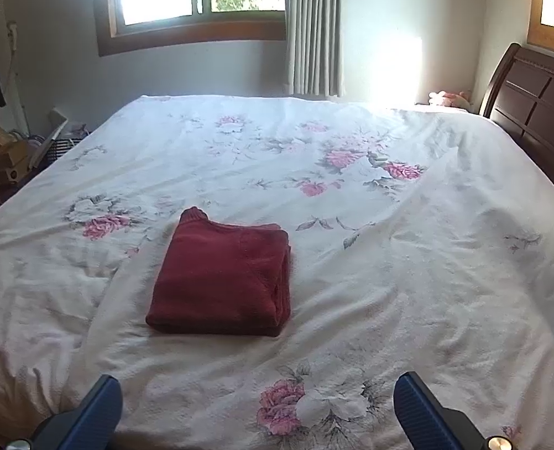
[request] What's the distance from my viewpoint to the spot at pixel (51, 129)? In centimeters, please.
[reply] Somewhere near 237.7 cm.
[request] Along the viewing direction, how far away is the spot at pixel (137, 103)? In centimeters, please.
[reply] It's 168.3 cm away.
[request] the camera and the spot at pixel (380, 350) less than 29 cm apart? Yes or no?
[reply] no
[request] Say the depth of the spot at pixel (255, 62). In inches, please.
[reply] The depth is 82.6 in.
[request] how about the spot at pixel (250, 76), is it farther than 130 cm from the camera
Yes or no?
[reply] yes
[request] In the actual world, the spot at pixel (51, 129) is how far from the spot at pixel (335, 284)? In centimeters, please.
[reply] Estimated: 285.1 cm.
